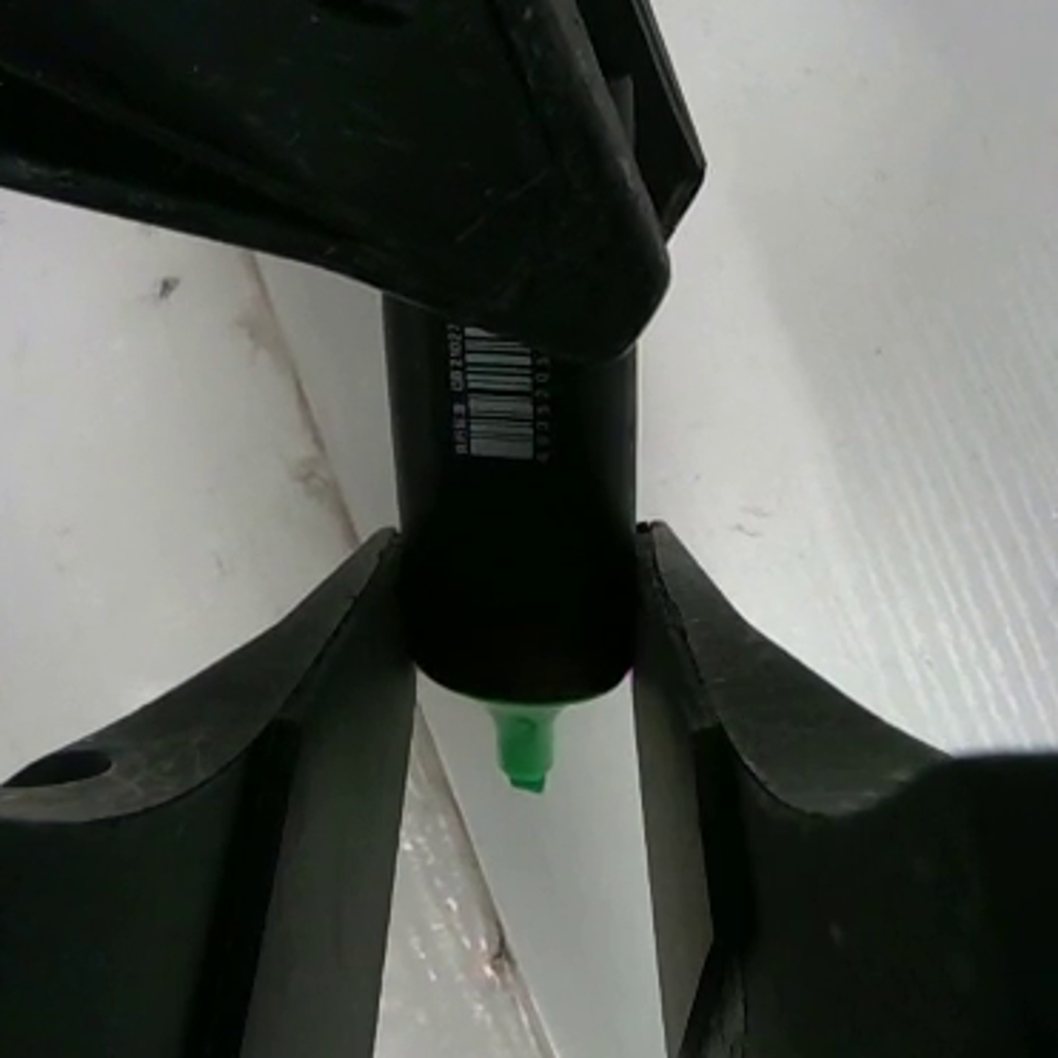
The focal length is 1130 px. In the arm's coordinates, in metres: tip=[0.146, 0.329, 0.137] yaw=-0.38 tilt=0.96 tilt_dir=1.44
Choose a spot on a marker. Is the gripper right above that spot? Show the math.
Marker: pixel (514, 437)
Going straight down, the gripper lands at: (528, 550)
Gap right in the image: about 0.009 m
Gap up in the image: about 0.014 m
Image right, in the arm's axes = (cos(yaw), sin(yaw)) = (cos(-0.38), sin(-0.38)) = (0.929, -0.371)
Image up, in the arm's axes = (-sin(yaw), cos(yaw)) = (0.371, 0.929)
Move = gap right * image right + gap up * image up = 0.009 * (0.929, -0.371) + 0.014 * (0.371, 0.929) = (0.014, 0.010) m
Target = tip + move = (0.146, 0.329) + (0.014, 0.010) = (0.160, 0.339) m
Distance to move = sqrt(0.014^2 + 0.010^2) = 0.017 m
Lined up (within 0.02 m)? 0.017 < 0.02, so yes
